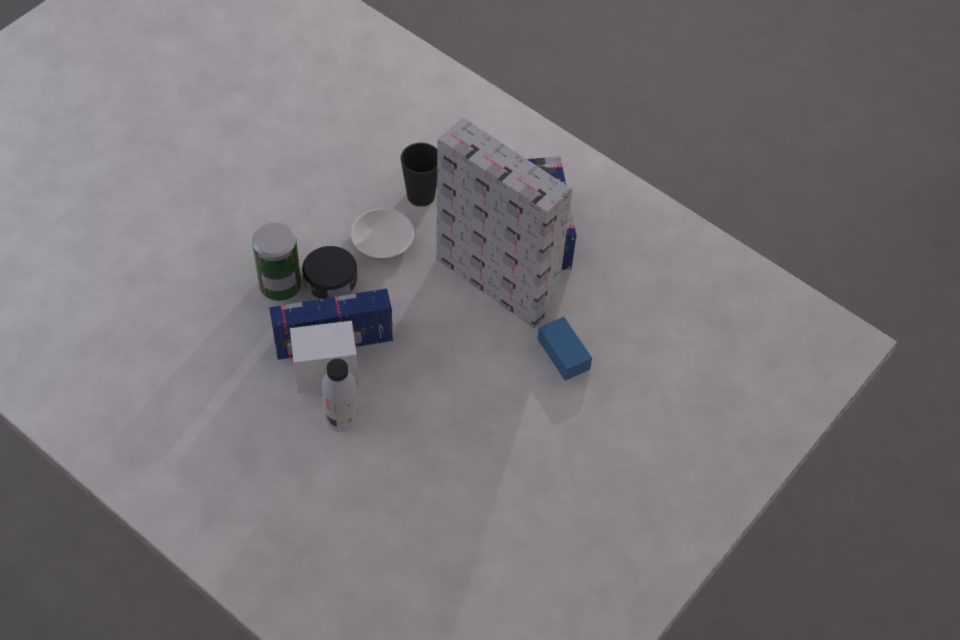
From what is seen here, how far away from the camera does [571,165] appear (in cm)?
239.5

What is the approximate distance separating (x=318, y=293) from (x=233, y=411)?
0.767 ft

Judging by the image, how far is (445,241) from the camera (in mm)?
2216

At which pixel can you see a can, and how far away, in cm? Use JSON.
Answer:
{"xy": [329, 272], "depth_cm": 221.2}

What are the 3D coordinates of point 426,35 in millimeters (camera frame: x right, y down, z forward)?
(-136, -724, 3631)

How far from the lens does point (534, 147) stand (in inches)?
95.07

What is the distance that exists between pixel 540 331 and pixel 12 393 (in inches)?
31.16

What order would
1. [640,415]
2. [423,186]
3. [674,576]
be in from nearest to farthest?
[674,576]
[640,415]
[423,186]

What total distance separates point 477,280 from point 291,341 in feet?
1.06

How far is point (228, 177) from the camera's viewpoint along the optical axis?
2.36 metres

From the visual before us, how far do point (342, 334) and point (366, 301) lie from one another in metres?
0.07

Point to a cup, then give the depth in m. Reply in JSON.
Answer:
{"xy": [420, 173], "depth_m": 2.252}

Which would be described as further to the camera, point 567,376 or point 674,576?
point 567,376

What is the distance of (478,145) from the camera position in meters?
2.03

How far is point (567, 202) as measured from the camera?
6.584ft

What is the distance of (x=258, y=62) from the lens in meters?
2.50

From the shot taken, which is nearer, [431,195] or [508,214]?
[508,214]

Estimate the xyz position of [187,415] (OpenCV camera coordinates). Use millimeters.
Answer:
(-431, 141, 2101)

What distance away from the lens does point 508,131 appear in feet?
7.98
